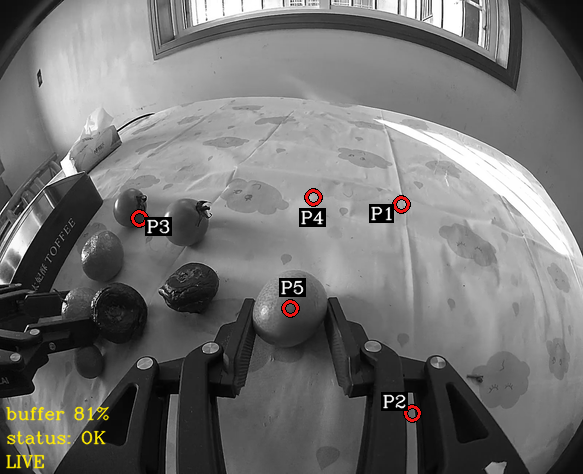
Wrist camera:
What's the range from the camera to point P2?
83 mm

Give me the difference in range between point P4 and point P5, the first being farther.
99 mm

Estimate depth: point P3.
175 mm

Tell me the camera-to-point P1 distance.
187 mm

